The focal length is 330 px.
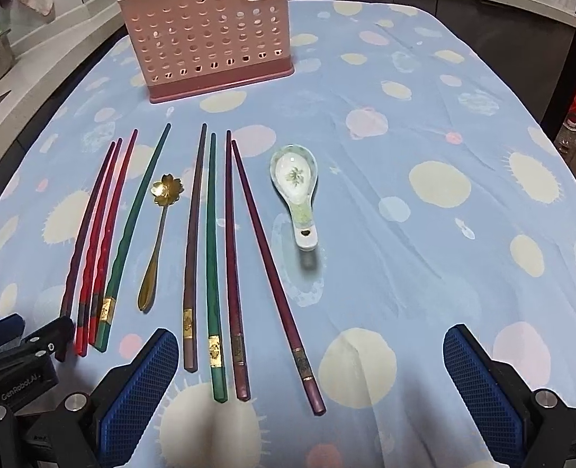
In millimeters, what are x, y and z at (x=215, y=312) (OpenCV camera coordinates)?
(-46, 49, 199)

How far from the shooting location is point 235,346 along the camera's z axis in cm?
18.4

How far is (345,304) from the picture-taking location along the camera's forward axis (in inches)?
7.74

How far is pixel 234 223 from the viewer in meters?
0.24

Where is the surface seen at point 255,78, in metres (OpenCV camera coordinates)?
(-0.041, -0.186, 0.361)

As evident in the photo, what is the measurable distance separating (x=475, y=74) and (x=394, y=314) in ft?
1.22

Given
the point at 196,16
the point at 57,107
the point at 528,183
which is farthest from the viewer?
the point at 57,107

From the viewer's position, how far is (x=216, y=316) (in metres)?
0.20

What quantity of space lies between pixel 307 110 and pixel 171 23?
0.603ft

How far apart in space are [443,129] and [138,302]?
30.6 cm

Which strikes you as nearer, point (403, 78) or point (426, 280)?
point (426, 280)

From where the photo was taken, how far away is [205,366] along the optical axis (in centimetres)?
18.2

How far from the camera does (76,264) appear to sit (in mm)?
233

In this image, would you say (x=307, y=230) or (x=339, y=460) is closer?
(x=339, y=460)

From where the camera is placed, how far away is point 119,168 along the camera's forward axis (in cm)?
29.5

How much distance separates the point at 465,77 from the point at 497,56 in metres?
0.63

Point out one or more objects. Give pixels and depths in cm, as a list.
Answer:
- ceramic spoon (297, 186): 25.3 cm
- gold spoon (159, 233): 24.4 cm
- cloth (416, 255): 21.0 cm
- rack (209, 38): 31.1 cm

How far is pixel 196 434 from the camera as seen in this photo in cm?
15.7
